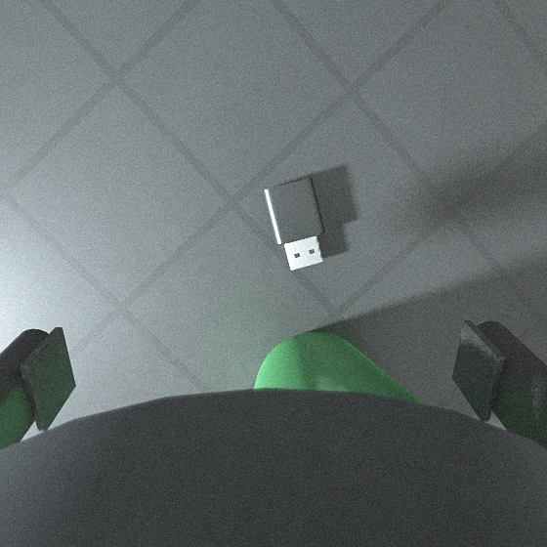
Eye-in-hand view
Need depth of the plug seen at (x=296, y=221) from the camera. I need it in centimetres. 14.7
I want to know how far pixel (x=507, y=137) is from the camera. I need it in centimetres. 15.4
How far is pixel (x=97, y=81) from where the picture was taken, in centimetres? 14.5
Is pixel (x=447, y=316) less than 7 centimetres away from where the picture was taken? No.
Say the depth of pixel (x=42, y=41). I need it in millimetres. 143
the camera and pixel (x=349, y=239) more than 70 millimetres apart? Yes.
